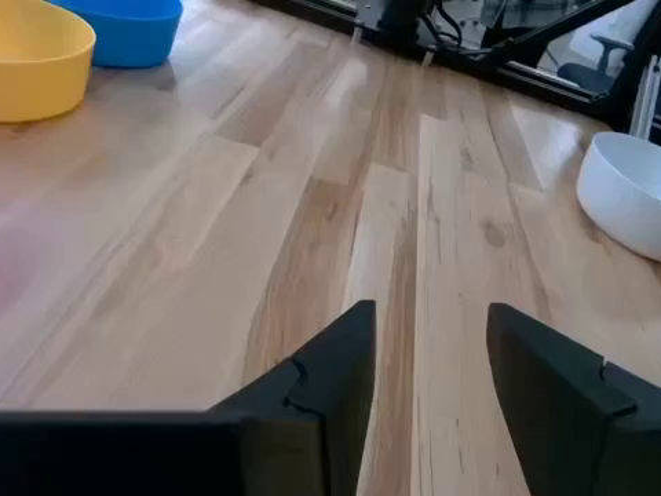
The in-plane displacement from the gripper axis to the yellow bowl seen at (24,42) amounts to 0.288 m left and 0.091 m up.
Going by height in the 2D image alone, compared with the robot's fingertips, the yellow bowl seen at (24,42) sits higher.
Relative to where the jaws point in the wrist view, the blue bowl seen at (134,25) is 0.106 m up.
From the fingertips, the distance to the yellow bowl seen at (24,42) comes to 0.401 m.
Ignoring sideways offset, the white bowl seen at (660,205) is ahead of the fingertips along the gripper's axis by 0.262 m.
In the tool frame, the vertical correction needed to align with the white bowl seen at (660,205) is 0.033 m down.
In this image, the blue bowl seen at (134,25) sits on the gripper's left.
